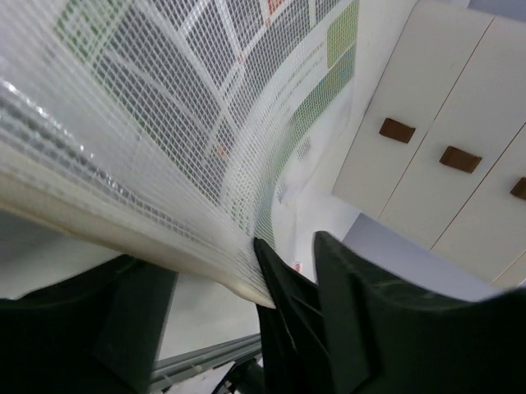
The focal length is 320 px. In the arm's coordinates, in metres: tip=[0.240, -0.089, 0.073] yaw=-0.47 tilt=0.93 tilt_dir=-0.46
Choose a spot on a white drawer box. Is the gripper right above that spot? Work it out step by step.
White drawer box: pixel (440, 36)
Going straight down, the gripper lands at: (165, 185)
Offset right in the image ≈ 0.335 m
Offset up in the image ≈ -0.025 m, after correcting for the viewing angle (in raw pixels, the point is above the landing spot)
Image right, in the arm's axes = (cos(yaw), sin(yaw)) = (cos(-0.47), sin(-0.47)) = (0.892, -0.453)
Image up, in the arm's axes = (-sin(yaw), cos(yaw)) = (0.453, 0.892)
Move = offset right · image right + offset up · image up = 0.335 · (0.892, -0.453) + (-0.025) · (0.453, 0.892) = (0.287, -0.174) m
Target = tip + move = (0.240, -0.089) + (0.287, -0.174) = (0.527, -0.263) m
Distance to move = √(0.287² + (-0.174)²) = 0.336 m
Lined up (within 0.02 m)? 0.336 ≥ 0.02, so no
